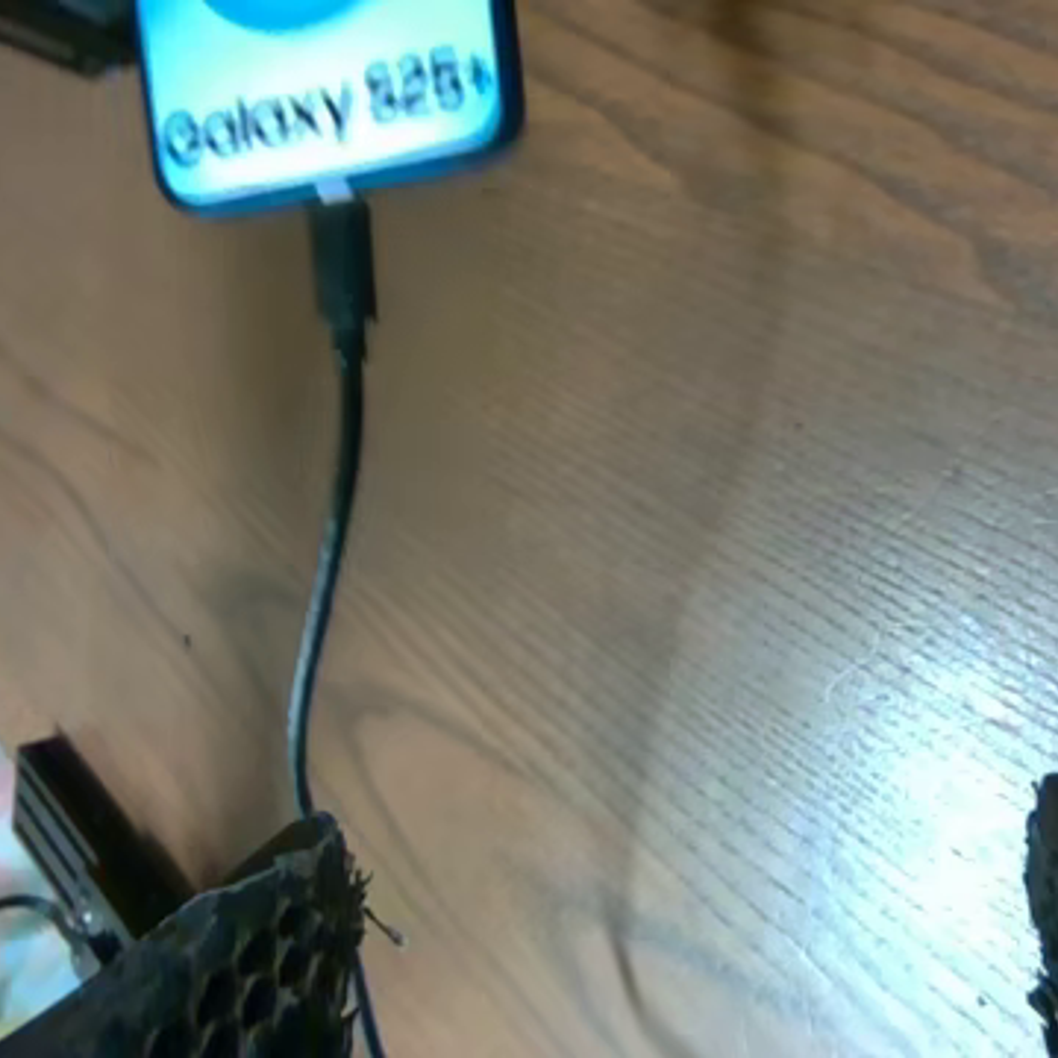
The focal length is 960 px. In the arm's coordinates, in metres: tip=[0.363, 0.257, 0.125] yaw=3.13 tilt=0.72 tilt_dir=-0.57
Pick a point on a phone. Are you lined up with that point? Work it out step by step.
Phone: at (321, 98)
Spot straight below the gripper: (1041, 654)
Gap right in the picture: about -0.099 m
Gap up in the picture: about 0.106 m
Picture right, in the arm's axes = (cos(yaw), sin(yaw)) = (cos(3.13), sin(3.13)) = (-1.000, 0.012)
Picture up, in the arm's axes = (-sin(yaw), cos(yaw)) = (-0.012, -1.000)
Move = gap right * picture right + gap up * picture up = -0.099 * (-1.000, 0.012) + 0.106 * (-0.012, -1.000) = (0.098, -0.107) m
Target = tip + move = (0.363, 0.257) + (0.098, -0.107) = (0.461, 0.150) m
Length of the move = sqrt(0.098^2 + (-0.107)^2) = 0.145 m
Lined up (within 0.02 m)? 0.145 >= 0.02, so no
